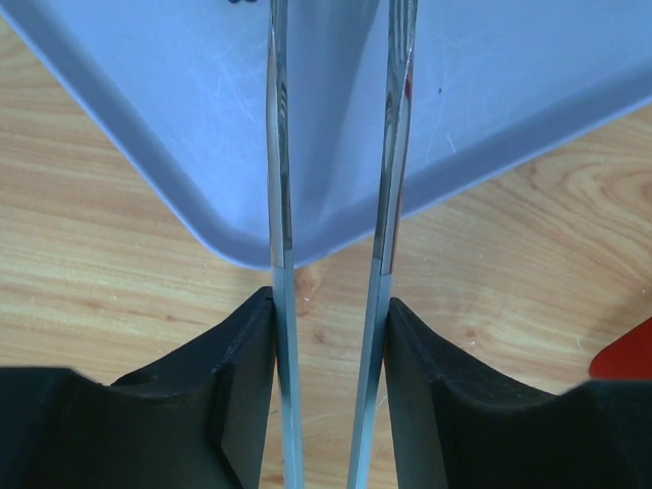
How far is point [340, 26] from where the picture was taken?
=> ~14.6 centimetres
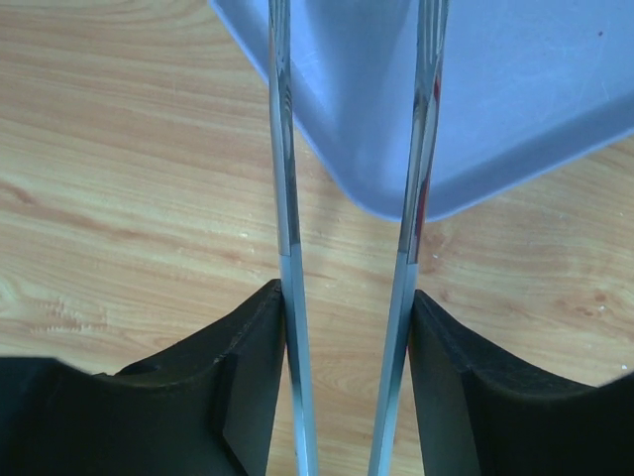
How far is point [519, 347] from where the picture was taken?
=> ~23.3 centimetres
